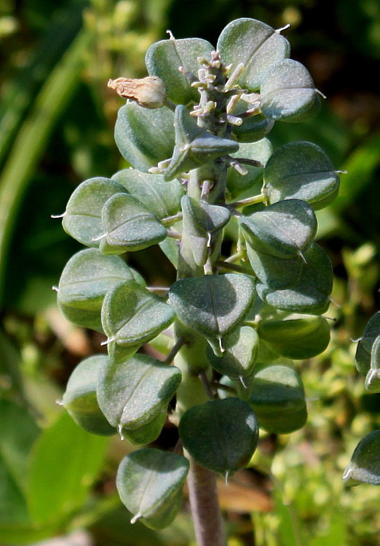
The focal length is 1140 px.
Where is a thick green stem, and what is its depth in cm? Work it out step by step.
Location: (198, 366)
Endpoints: (198, 171), (200, 543)
Apparent size = √((200 − 198)² + (543 − 171)²) = 372 px
Real size ≈ 4.1 cm
Depth = focal length × real size ÷ apparent size = 1140 × 4.1 ÷ 372 = 12.6 cm
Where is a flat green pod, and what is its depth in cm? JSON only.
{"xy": [212, 302], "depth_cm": 11.1}
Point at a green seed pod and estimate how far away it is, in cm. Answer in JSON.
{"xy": [86, 397], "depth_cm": 12.6}
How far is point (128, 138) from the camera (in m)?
0.119
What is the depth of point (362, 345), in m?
0.118
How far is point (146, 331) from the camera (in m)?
0.112
